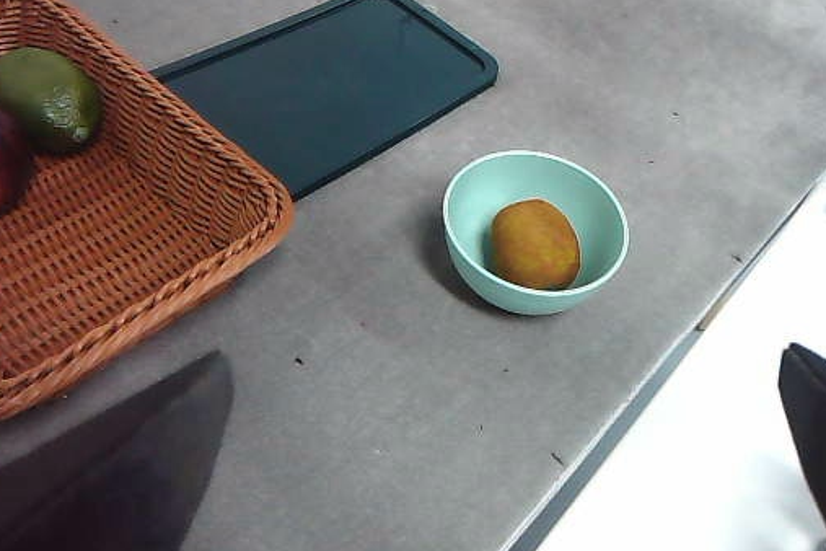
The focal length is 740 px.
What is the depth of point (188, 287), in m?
0.378
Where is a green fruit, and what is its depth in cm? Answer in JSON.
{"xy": [46, 98], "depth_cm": 45.0}
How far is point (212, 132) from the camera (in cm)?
45.0
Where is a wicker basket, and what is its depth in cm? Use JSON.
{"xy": [140, 240], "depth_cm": 45.4}
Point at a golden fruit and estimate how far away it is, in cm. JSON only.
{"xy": [533, 243], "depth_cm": 46.4}
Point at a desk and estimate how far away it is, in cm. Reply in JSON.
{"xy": [628, 12], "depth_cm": 75.5}
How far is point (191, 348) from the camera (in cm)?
42.1
